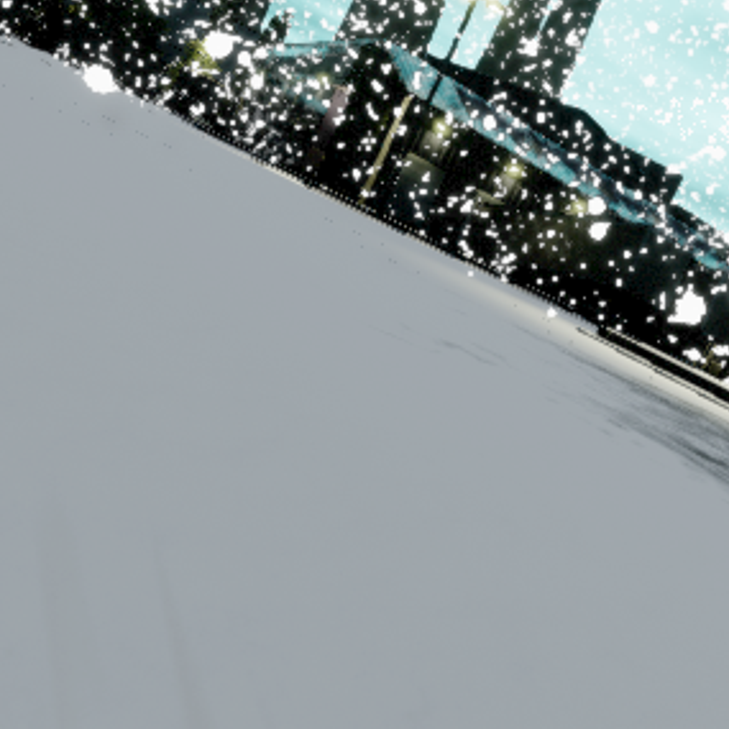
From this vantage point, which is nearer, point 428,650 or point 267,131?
point 428,650

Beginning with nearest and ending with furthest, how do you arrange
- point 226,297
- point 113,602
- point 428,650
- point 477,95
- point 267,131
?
point 113,602
point 428,650
point 226,297
point 477,95
point 267,131

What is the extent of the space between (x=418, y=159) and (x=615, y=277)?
15.8m

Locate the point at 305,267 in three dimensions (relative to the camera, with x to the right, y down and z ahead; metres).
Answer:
(-0.24, -0.45, 3.94)

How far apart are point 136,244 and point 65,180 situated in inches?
32.4

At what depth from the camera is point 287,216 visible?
7707 mm

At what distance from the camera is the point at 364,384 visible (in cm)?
200

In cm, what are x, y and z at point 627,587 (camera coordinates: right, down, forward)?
(45, 38, 133)

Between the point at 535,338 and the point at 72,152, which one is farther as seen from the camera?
the point at 535,338

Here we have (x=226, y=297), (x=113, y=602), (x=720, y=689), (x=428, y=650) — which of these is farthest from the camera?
(x=226, y=297)

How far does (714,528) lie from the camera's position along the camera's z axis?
2.18m

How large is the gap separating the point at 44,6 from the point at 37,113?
90.7 m

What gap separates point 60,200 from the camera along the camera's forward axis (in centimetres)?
272

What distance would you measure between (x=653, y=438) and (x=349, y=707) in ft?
10.2

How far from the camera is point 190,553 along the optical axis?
0.88 meters

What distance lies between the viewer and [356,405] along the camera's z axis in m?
1.79

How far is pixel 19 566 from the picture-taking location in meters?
0.74

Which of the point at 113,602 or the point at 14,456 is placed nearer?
the point at 113,602

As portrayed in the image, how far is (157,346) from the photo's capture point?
160 cm

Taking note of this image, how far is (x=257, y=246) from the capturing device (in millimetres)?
3894

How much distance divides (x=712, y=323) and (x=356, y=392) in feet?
117

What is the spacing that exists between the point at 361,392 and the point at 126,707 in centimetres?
131

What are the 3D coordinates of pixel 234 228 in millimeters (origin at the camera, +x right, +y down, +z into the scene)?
(-602, -672, 4299)
